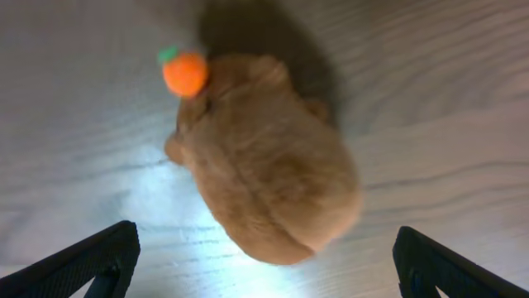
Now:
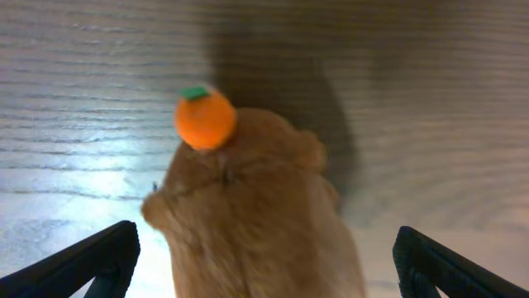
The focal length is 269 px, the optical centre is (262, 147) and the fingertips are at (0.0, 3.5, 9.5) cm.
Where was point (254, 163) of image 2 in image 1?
[228, 91]
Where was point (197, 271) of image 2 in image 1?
[206, 175]
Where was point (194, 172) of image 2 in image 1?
[190, 112]
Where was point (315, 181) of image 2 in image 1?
[279, 93]
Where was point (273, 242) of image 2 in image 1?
[251, 140]
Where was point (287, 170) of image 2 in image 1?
[253, 90]
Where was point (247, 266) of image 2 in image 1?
[236, 160]
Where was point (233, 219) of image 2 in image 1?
[221, 133]
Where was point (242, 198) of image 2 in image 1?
[224, 117]
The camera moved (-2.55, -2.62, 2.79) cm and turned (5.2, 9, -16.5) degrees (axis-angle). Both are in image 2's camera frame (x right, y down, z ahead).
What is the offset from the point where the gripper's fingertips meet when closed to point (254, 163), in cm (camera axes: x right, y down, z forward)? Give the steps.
Match in image 1: (228, 91)
Lens distortion: small
Corrected for the turn = (228, 91) rotated by (-5.2, -9, 16.5) degrees = (200, 101)
Disparity in y = 101 - 163 = -62 px
Pixels from centre = 101 - 147 = -46 px
Depth = (focal length · move down - pixels from centre · move ahead) / disparity = (269 · (-2.62) - (-46) · 2.79) / (-62) = (-704.78 - (-128.34)) / (-62) = -576.44 / (-62) = 9.3 cm
Right of the camera = (x - centre x) · depth / focal length = (254 - 262) · 9.3 / 269 = -0.3 cm
Down from the camera = (y - centre y) · depth / focal length = (163 - 147) · 9.3 / 269 = 0.6 cm
From the fingertips = (right, down, depth) - fingertips = (-0.3, 0.6, 9.3) - (0.0, 3.5, 9.5) = (-0.3, -2.9, -0.2) cm
Between the fingers? no
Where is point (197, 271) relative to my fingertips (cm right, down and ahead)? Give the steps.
Match in image 1: (206, 175)
Lens distortion: small
Corrected for the turn = (206, 175) rotated by (-5.2, -9, 16.5) degrees = (150, 177)
Disparity in y = 177 - 271 = -94 px
Pixels from centre = 177 - 147 = 30 px
Depth = (focal length · move down - pixels from centre · move ahead) / disparity = (269 · (-2.62) - 30 · 2.79) / (-94) = (-704.78 - 83.7) / (-94) = -788.48 / (-94) = 8.4 cm
Right of the camera = (x - centre x) · depth / focal length = (197 - 262) · 8.4 / 269 = -2.0 cm
Down from the camera = (y - centre y) · depth / focal length = (271 - 147) · 8.4 / 269 = 3.9 cm
From the fingertips = (right, down, depth) - fingertips = (-2.0, 3.9, 8.4) - (0.0, 3.5, 9.5) = (-2.0, 0.4, -1.1) cm
Between the fingers? yes
